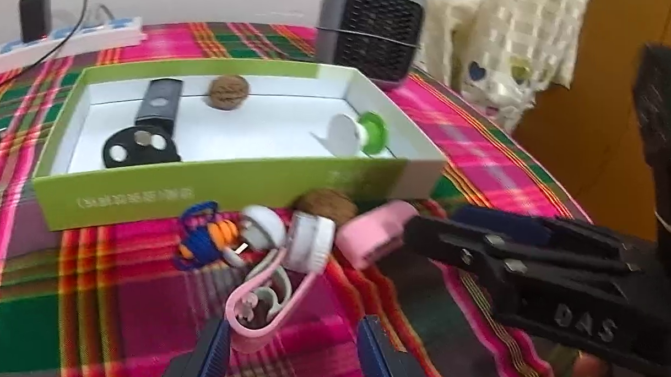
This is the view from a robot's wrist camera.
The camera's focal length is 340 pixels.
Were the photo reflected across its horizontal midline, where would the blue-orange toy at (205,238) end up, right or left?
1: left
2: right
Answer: 1
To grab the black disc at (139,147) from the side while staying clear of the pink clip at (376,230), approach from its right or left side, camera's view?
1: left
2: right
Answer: 1
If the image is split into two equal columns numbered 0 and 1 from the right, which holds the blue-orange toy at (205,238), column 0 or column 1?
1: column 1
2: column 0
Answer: 1
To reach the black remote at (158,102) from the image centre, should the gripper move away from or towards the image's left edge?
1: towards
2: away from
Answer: 1
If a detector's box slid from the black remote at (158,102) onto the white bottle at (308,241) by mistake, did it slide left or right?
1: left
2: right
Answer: 2
